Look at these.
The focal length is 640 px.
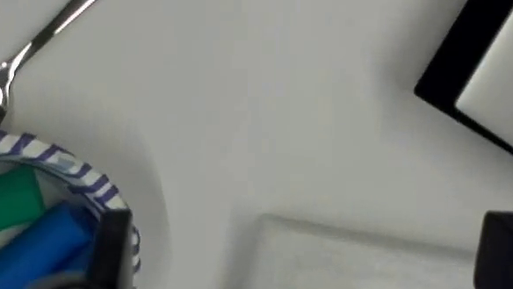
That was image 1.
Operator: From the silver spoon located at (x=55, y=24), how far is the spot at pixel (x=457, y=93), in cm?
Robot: 23 cm
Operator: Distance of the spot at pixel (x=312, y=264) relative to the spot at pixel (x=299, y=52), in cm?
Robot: 14 cm
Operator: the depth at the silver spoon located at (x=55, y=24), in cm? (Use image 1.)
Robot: 35 cm
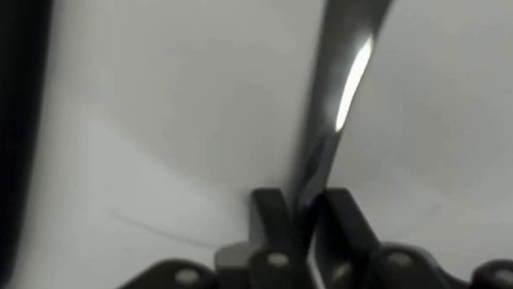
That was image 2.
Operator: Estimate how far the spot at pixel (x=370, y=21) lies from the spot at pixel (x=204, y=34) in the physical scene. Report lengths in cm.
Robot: 4 cm
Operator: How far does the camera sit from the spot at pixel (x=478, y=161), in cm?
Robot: 18 cm
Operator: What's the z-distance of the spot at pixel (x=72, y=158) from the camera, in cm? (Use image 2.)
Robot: 17 cm
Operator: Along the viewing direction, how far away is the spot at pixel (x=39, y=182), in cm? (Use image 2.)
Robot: 17 cm
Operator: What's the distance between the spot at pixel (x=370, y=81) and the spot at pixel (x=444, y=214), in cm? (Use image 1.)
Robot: 12 cm
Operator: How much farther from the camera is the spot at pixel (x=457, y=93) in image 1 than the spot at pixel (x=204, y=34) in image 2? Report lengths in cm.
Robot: 22 cm
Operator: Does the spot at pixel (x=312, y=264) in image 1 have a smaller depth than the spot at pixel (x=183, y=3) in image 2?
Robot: no
